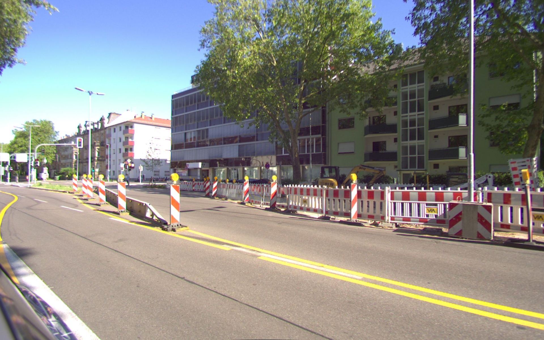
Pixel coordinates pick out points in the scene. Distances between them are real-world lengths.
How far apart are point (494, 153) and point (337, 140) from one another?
1441 cm

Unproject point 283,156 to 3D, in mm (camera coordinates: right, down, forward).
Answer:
(2088, -1640, 37206)

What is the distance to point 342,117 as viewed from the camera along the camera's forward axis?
32.5 meters

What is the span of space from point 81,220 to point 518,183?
24.2m

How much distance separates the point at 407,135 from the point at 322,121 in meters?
9.42

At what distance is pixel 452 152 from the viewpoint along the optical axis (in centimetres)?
2475

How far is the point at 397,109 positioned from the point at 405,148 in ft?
13.5

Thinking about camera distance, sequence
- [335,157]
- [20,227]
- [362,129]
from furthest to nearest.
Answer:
[335,157]
[362,129]
[20,227]

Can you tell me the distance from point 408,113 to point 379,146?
6642 millimetres

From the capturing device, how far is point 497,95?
76.8ft

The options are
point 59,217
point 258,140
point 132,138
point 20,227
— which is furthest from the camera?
point 132,138

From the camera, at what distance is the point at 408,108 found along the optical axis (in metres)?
28.0

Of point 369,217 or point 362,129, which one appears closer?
point 369,217

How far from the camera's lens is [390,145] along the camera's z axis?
2994 cm

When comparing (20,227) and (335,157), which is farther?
(335,157)

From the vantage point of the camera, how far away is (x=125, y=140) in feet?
233

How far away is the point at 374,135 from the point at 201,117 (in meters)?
30.3

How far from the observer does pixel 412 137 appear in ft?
97.9

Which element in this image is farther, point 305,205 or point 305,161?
point 305,161

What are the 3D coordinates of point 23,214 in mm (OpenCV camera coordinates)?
(-9787, 1772, 11331)

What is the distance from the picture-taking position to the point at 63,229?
7.99 meters

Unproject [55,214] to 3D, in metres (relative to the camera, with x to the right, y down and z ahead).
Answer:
(-8.20, 1.73, 10.93)

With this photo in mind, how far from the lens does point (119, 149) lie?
71725 millimetres
